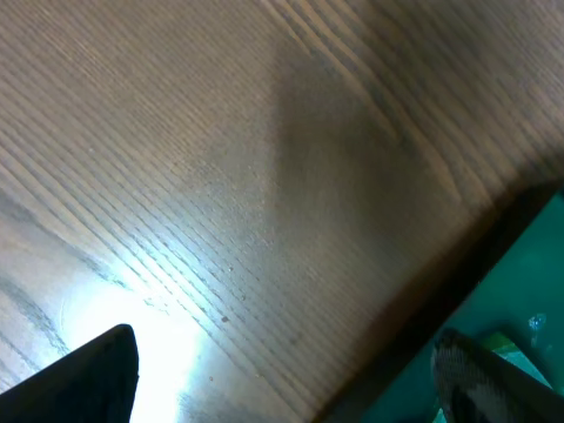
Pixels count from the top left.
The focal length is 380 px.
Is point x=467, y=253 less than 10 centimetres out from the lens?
Nope
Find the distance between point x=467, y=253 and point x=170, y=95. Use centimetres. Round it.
About 22 centimetres apart.
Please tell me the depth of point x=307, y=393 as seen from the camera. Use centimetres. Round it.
Close to 25 centimetres.
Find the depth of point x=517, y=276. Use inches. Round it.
Somewhere near 10 inches.
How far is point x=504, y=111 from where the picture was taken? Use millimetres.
255 millimetres or so.
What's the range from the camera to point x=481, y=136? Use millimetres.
The depth is 254 millimetres.
